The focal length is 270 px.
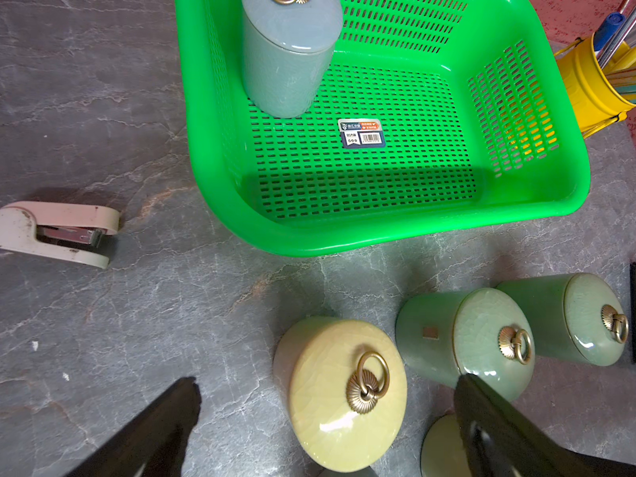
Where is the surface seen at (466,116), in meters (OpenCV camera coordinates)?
(0.203, -0.157, 0.360)

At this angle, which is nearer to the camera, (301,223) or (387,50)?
(301,223)

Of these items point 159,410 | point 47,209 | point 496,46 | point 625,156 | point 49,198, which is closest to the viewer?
point 159,410

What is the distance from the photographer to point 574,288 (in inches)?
9.60

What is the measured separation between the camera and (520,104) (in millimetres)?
307

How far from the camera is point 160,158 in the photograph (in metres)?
0.243

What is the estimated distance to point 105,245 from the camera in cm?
21.7

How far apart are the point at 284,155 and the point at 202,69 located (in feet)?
0.385

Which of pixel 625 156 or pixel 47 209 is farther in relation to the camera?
pixel 625 156

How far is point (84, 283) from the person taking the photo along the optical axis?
0.684 ft

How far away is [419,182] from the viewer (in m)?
0.318

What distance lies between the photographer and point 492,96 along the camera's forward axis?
13.11 inches

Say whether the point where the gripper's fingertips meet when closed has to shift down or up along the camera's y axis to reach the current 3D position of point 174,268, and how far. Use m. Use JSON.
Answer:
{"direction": "up", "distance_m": 0.027}

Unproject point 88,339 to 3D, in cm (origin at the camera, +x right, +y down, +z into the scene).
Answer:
(-16.8, 7.0, 20.3)

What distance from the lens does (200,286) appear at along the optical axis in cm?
23.1

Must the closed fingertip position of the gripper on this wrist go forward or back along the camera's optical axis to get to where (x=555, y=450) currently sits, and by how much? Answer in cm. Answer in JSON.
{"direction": "back", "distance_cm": 3.5}

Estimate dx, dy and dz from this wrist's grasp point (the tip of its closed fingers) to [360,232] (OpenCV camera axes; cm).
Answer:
(2.5, -5.3, 7.8)

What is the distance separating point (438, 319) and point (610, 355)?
16.6 cm

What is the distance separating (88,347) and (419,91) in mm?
420

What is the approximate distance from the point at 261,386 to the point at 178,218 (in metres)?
0.153

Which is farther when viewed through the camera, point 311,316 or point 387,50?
point 387,50

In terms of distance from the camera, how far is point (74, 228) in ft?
0.643

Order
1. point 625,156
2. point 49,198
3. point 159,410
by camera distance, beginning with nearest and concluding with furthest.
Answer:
point 159,410 → point 49,198 → point 625,156

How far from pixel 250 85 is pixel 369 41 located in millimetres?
164

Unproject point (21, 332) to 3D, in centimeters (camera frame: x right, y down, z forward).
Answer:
(-20.5, 6.1, 19.3)

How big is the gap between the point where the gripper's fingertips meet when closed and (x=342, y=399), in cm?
6.8

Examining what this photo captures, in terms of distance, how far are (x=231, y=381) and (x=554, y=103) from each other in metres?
0.414
